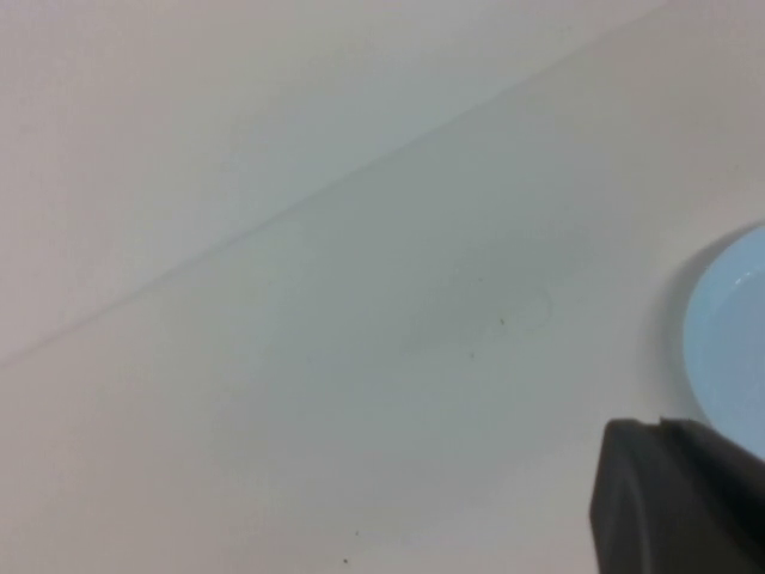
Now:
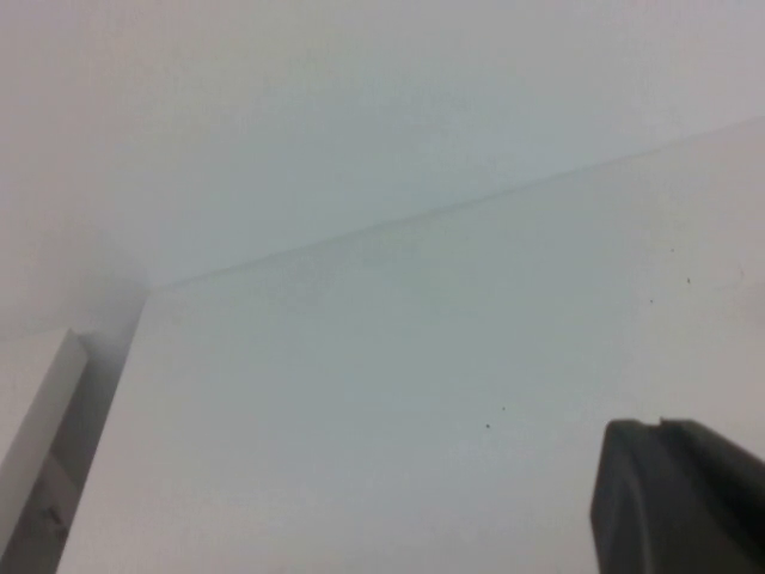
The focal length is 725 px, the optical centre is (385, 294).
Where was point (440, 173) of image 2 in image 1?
[227, 220]
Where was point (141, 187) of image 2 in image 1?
out of view
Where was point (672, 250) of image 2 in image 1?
[487, 297]
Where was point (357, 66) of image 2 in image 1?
[97, 136]
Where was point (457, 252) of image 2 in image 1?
[269, 320]
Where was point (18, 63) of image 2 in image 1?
out of view
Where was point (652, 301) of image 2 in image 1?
[480, 373]
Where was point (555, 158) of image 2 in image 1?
[347, 176]
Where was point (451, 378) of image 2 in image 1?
[301, 513]
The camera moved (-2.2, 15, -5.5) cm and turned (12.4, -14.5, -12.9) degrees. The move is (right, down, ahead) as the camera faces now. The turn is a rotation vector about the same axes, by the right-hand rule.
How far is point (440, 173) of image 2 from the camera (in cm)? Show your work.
In image 1: (227, 220)
Lens distortion: small
Corrected for the turn = (227, 220) rotated by (-12.4, 14.5, 12.9) degrees = (415, 365)
Parallax in y = 365 - 173 = 192 px
Pixels from centre = 365 - 294 = 71 px
Depth = (focal length * move down - pixels from centre * move ahead) / parallax = (725 * 15 - 71 * (-5.5)) / 192 = (10875 - (-390.5)) / 192 = 11265.5 / 192 = 58.7 cm
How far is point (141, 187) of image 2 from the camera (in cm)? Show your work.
In image 1: out of view, so can't triangulate
Estimated depth: about 57.2 cm
